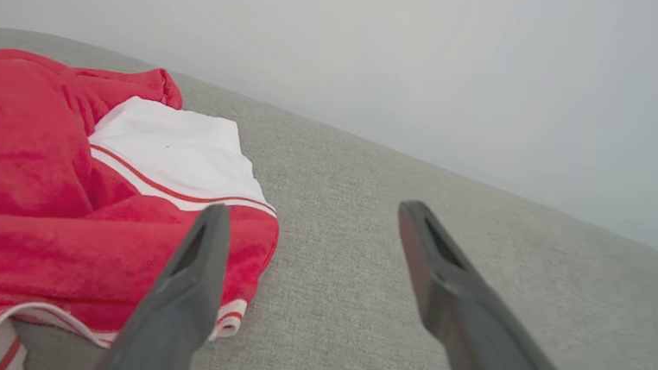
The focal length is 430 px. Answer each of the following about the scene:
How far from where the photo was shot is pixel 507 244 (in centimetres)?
37.3

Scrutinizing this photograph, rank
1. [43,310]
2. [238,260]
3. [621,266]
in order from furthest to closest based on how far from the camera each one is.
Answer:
1. [621,266]
2. [238,260]
3. [43,310]

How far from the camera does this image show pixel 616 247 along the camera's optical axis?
46.5 centimetres

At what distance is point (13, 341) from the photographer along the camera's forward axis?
17.1cm

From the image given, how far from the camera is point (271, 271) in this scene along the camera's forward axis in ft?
0.85

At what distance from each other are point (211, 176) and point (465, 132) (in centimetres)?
43.9

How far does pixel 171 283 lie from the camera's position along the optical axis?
0.08m

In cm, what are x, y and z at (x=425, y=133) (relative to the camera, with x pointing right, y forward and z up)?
(13.9, 61.9, 7.6)

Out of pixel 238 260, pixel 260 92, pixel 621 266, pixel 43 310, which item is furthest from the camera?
pixel 260 92

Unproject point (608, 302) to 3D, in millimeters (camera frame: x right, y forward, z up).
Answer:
(230, 361, -96)

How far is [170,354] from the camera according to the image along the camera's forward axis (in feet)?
0.24

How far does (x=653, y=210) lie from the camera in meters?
0.70

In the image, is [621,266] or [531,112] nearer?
[621,266]

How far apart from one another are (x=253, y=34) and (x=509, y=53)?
333 mm

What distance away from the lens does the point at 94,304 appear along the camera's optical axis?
18.7cm

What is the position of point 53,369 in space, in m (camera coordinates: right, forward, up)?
(-0.116, 0.182, -0.078)

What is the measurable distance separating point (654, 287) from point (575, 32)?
0.31 metres

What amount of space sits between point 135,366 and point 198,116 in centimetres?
27.9

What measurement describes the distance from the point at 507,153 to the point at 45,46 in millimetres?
599

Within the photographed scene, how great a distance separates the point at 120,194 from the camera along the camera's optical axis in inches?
9.09

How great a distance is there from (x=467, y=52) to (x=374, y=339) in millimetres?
426

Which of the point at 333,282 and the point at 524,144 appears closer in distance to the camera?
the point at 333,282

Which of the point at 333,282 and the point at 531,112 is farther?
the point at 531,112
